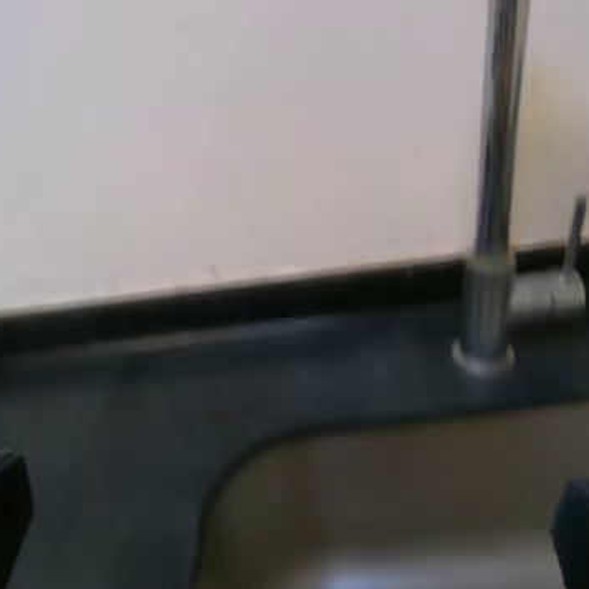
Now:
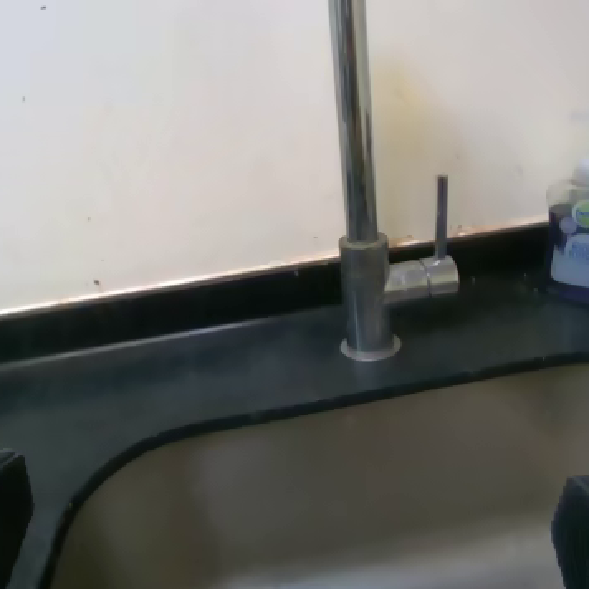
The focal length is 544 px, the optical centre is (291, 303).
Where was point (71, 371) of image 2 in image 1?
[190, 354]
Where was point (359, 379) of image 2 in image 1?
[471, 390]
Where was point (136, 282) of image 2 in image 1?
[250, 271]
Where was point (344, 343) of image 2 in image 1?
[456, 347]
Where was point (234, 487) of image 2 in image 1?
[343, 481]
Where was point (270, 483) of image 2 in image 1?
[377, 481]
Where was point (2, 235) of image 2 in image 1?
[129, 224]
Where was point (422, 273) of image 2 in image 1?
[547, 294]
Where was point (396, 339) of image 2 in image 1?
[510, 349]
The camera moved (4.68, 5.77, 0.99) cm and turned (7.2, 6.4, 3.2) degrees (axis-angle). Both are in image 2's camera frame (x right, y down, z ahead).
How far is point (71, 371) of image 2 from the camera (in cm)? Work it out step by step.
Match in image 1: (190, 354)
Lens distortion: small
Corrected for the turn = (190, 354) rotated by (-7.2, -6.4, -3.2) degrees = (128, 434)
Disparity in y = 434 - 371 = 63 px
Pixels from centre = 434 - 303 = 131 px
Depth = (focal length · move down - pixels from centre · move ahead) / disparity = (544 · 5.77 - 131 · 0.99) / 63 = (3138.88 - 129.69) / 63 = 3009.19 / 63 = 47.8 cm
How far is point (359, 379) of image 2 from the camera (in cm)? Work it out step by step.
Match in image 1: (471, 390)
Lens distortion: small
Corrected for the turn = (471, 390) rotated by (-7.2, -6.4, -3.2) degrees = (416, 450)
Disparity in y = 450 - 379 = 71 px
Pixels from centre = 450 - 303 = 147 px
Depth = (focal length · move down - pixels from centre · move ahead) / disparity = (544 · 5.77 - 147 · 0.99) / 71 = (3138.88 - 145.53) / 71 = 2993.35 / 71 = 42.2 cm
